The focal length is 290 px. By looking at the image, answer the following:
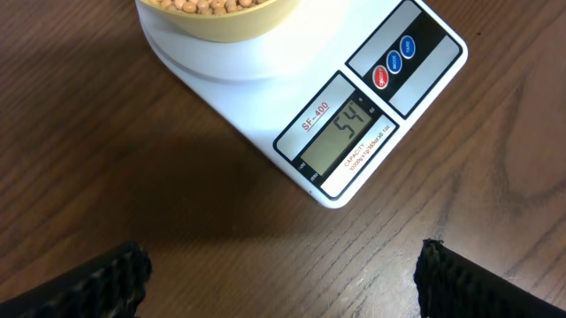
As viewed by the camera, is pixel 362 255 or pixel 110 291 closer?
pixel 110 291

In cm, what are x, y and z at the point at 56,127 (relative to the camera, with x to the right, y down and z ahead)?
(-16.6, -2.3, 20.6)

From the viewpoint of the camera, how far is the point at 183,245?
19.3 cm

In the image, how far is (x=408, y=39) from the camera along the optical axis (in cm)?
19.4

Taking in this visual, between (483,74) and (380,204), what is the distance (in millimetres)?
124

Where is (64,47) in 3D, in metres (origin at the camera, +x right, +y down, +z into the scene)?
(-0.168, -0.085, 0.215)

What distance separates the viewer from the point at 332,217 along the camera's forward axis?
0.195 meters

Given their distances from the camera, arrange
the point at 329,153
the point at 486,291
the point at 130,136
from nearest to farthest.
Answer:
the point at 486,291
the point at 329,153
the point at 130,136

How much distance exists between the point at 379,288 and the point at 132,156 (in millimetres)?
192

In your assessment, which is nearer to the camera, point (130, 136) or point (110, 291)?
point (110, 291)

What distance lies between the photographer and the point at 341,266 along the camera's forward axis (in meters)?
0.190

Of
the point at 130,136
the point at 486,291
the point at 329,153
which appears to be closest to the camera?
the point at 486,291

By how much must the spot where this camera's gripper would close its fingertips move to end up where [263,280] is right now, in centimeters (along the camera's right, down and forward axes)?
(-1.3, 4.7, 9.4)

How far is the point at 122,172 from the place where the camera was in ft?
0.658

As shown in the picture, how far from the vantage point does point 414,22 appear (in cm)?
19.6

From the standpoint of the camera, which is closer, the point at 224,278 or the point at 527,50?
the point at 224,278

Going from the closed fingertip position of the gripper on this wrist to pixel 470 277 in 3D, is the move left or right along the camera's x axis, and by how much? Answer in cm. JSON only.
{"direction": "right", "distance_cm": 4.9}

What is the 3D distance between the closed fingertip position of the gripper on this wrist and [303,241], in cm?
10.1

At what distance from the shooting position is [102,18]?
8.60 inches

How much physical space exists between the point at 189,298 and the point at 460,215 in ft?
0.623

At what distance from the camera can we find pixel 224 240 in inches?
7.60

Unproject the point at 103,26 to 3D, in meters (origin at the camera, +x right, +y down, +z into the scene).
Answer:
(-0.139, -0.101, 0.217)

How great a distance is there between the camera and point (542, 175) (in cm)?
19.8

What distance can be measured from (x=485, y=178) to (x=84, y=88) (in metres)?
0.296

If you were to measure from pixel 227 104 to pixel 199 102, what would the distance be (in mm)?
35

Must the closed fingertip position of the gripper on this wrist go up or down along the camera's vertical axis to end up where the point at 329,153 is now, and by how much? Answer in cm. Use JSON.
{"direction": "up", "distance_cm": 3.7}

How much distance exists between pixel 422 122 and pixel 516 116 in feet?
0.227
